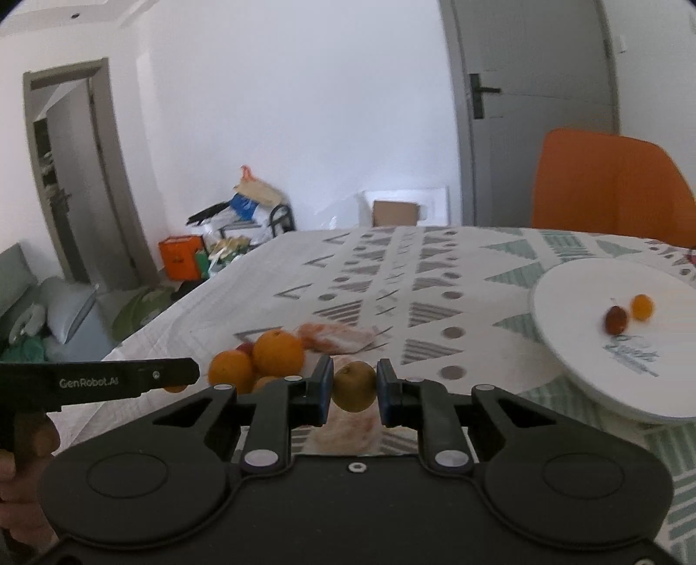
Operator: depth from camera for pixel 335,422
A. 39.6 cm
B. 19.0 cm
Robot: B. 19.0 cm
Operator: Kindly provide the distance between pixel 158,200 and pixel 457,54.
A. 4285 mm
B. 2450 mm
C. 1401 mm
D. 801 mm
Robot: B. 2450 mm
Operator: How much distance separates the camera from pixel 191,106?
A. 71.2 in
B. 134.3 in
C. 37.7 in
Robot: A. 71.2 in
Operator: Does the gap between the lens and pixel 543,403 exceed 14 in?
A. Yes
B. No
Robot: B. No
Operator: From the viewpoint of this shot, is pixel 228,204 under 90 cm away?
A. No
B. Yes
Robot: A. No
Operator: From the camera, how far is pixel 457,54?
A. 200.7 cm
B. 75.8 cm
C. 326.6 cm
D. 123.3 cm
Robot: D. 123.3 cm
